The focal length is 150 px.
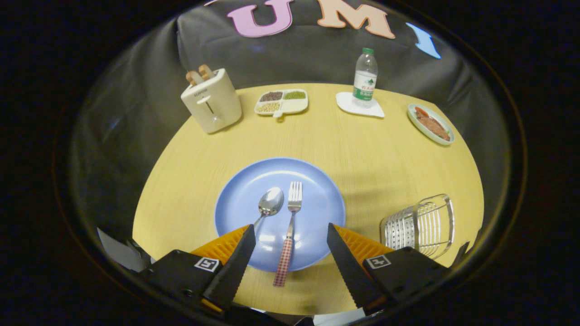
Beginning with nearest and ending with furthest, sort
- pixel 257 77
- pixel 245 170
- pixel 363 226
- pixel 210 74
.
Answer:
pixel 363 226 → pixel 245 170 → pixel 210 74 → pixel 257 77

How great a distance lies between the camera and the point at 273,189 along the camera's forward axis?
0.25 meters

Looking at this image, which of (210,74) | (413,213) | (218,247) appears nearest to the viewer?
(218,247)

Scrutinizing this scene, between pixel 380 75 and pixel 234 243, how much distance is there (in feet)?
2.74

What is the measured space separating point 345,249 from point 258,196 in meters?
0.18

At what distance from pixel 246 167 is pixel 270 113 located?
0.698ft

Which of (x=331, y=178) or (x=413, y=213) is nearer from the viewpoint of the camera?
(x=413, y=213)

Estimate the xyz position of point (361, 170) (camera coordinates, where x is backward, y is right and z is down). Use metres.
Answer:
(-0.264, 0.131, 0.003)

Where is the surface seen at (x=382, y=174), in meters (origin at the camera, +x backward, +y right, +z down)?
(-0.252, 0.173, 0.013)

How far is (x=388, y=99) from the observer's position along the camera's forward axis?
42.3cm

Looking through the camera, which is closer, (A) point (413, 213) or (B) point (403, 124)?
(A) point (413, 213)

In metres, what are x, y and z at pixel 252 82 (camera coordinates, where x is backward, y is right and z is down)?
(-0.621, -0.213, -0.515)

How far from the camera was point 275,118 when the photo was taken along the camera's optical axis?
0.39 metres

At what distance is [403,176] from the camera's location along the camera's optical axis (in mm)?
243

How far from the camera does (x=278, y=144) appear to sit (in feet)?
1.06

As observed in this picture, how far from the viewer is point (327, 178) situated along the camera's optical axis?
23.5cm

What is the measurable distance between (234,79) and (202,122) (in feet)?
1.54

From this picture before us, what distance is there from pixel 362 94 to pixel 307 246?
1.431 feet

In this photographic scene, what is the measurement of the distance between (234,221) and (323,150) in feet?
0.76

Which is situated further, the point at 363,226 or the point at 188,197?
the point at 188,197

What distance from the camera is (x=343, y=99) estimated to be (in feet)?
1.34

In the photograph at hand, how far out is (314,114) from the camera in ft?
1.25

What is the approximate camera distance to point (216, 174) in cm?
29.4
